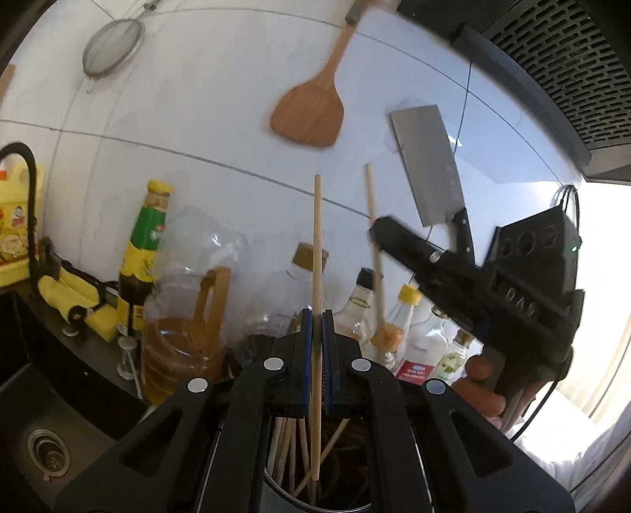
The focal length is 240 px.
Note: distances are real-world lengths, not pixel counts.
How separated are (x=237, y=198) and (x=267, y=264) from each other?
0.103 m

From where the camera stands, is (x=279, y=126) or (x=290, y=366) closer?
(x=290, y=366)

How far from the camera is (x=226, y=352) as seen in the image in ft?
0.857

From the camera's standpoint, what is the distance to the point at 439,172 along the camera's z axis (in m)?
0.315

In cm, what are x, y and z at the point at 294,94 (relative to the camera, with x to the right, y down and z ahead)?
(-2.9, -22.7, 28.6)

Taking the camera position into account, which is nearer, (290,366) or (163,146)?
(290,366)

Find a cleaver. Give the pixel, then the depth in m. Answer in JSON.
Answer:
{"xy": [430, 166], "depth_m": 0.314}

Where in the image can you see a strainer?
(112, 47)

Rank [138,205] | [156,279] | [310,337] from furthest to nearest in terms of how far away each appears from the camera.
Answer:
[138,205], [156,279], [310,337]

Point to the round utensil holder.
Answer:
[276, 489]

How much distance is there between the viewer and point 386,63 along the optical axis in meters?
0.285

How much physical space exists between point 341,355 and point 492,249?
41.1cm

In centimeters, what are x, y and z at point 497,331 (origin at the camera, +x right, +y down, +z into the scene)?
(10.8, 4.4, 10.9)

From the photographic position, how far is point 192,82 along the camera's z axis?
0.902 ft

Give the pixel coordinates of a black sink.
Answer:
(43, 434)

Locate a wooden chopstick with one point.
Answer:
[316,245]

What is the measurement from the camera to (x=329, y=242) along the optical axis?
34.0 cm

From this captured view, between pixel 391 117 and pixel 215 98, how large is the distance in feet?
0.866

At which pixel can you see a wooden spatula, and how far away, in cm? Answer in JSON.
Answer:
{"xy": [310, 115], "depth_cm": 29.4}

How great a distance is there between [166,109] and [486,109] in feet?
1.828

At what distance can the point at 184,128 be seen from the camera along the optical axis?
0.956ft

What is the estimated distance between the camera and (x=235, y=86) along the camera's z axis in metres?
0.284

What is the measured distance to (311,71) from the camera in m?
0.285
